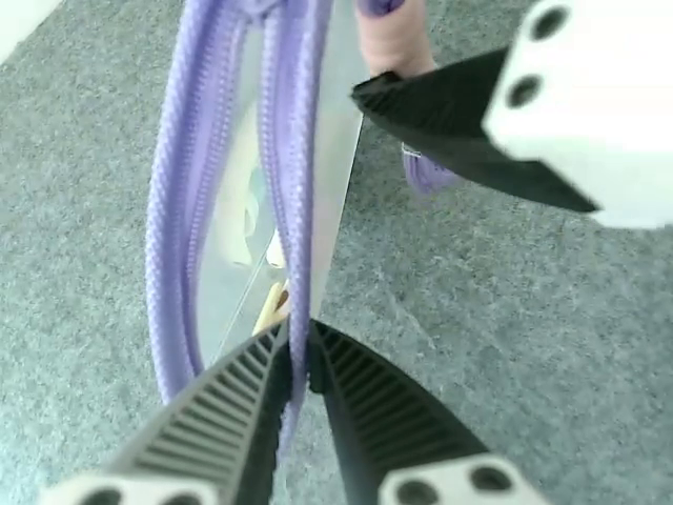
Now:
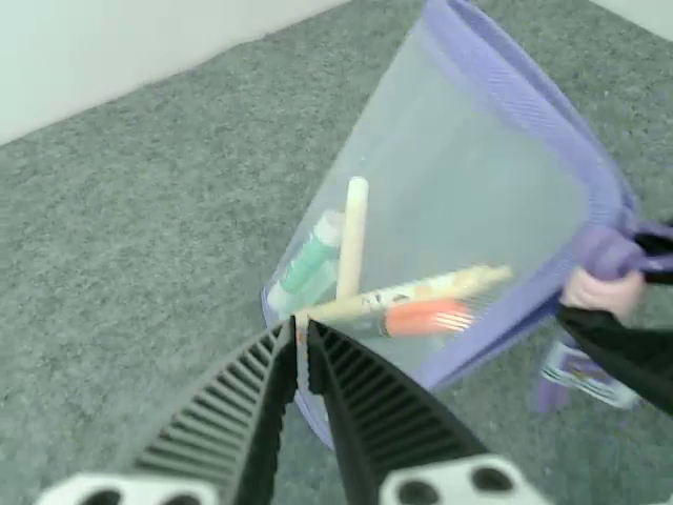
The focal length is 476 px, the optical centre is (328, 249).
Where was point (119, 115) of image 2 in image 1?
out of view
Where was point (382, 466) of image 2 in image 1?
on the gripper
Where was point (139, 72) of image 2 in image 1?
out of view
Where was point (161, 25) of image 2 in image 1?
out of view
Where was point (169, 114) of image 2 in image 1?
out of view
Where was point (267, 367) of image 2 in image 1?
on the gripper
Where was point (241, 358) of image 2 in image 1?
on the gripper
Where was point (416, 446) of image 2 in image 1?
on the gripper
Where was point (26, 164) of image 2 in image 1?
out of view
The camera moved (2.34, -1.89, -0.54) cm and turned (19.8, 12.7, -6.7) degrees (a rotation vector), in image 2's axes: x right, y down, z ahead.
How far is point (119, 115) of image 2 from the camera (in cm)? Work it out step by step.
In image 1: out of view, so can't triangulate
Depth ≈ 31.3 cm
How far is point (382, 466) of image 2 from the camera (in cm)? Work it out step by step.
In image 1: it moves with the camera, so can't triangulate
Depth ≈ 8.0 cm
